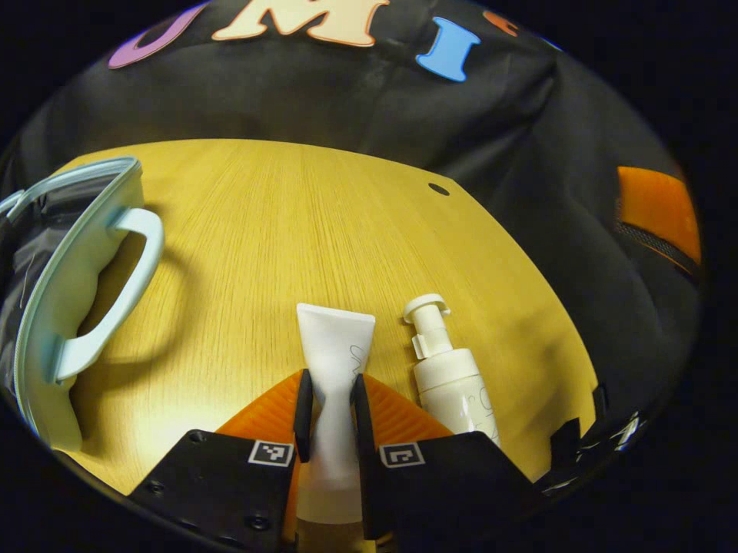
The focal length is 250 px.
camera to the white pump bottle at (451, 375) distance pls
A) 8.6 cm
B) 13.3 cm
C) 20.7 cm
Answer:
B
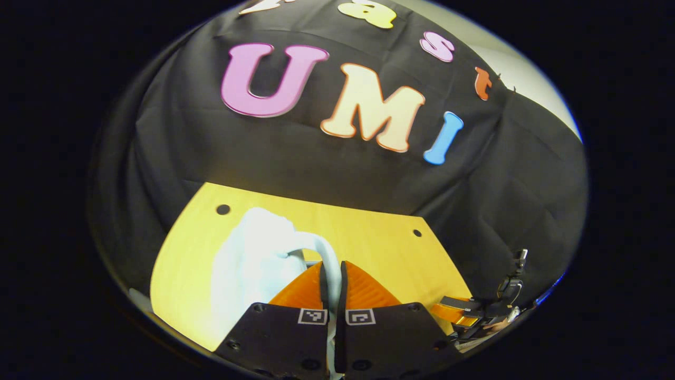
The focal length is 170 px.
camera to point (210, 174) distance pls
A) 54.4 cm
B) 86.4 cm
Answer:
A
